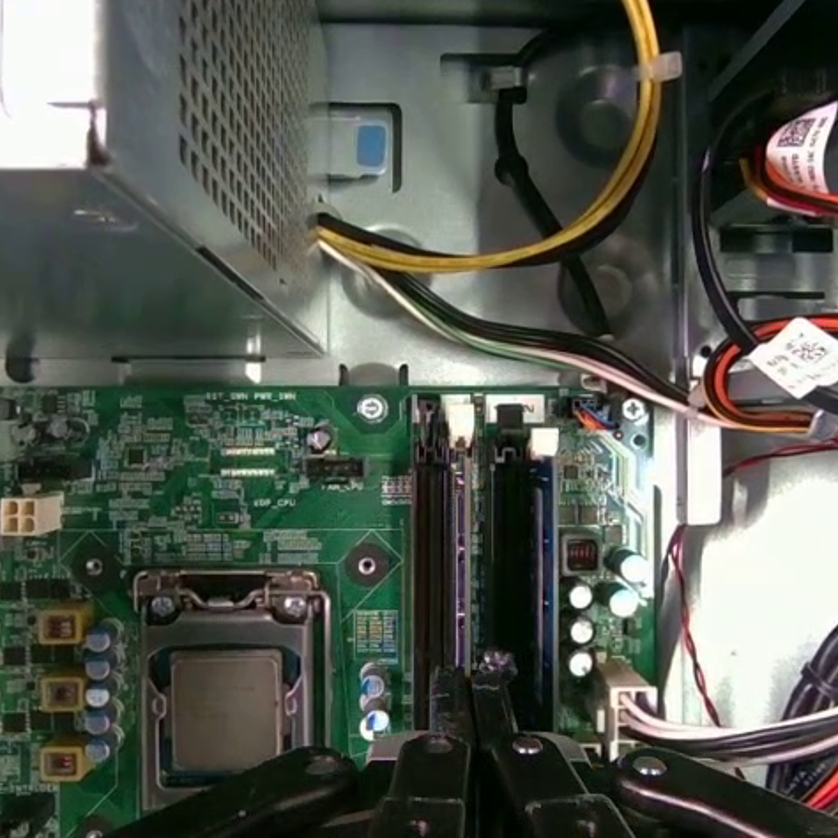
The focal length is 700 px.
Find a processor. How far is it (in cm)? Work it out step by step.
Position in the image: (223, 708)
Opposite edges: (170, 713), (281, 713)
Size in pixels = 281 - 170 = 111 px
True size: about 3.0 cm
Depth = focal length * true size / size in pixels = 700 * 3.0 / 111 = 18.9 cm
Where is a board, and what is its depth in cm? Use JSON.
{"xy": [216, 465], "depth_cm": 19.4}
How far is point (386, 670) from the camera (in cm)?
19.5
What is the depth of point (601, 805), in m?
0.08
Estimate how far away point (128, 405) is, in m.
0.19
